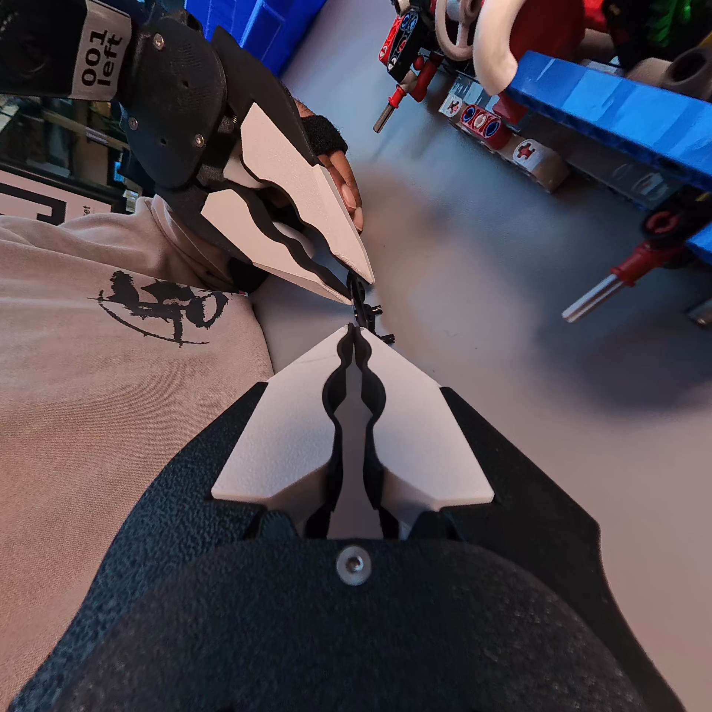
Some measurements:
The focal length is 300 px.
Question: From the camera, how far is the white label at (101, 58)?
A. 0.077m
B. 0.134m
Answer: B

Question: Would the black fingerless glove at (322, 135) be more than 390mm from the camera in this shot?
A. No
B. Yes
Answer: A

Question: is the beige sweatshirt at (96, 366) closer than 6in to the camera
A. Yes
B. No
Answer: B

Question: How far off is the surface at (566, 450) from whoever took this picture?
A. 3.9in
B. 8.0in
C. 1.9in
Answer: A

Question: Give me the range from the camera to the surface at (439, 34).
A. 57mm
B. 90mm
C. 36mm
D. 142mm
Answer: B

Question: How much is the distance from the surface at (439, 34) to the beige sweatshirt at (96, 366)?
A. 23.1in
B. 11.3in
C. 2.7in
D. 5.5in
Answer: B

